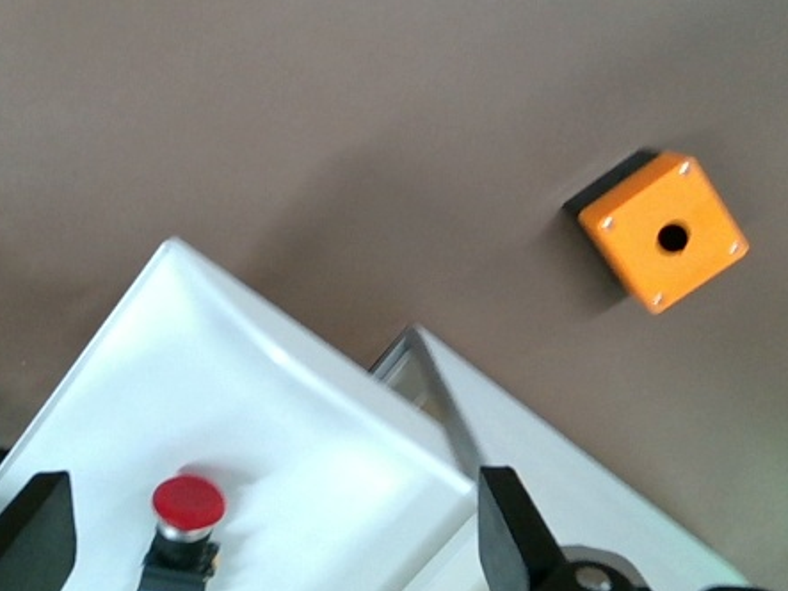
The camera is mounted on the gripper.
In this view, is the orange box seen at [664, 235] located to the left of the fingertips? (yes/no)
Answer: No.
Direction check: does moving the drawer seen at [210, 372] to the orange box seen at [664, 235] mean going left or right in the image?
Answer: right
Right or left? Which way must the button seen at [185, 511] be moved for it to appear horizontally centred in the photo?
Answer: right
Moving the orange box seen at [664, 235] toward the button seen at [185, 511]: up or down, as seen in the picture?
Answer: down
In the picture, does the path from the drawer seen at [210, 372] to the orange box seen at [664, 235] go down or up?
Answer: up
